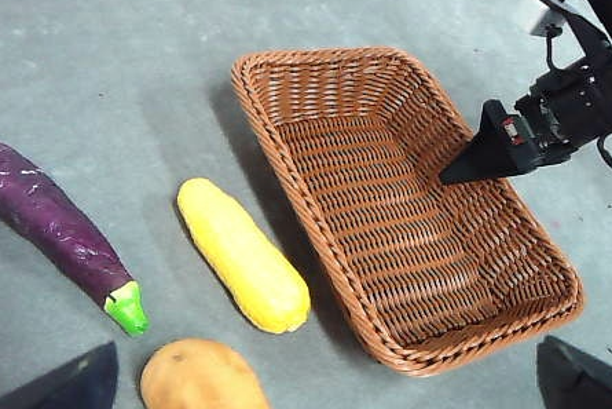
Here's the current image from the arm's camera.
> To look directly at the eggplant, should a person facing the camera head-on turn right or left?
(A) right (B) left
(A) right
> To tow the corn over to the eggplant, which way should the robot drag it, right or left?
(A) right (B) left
(B) left
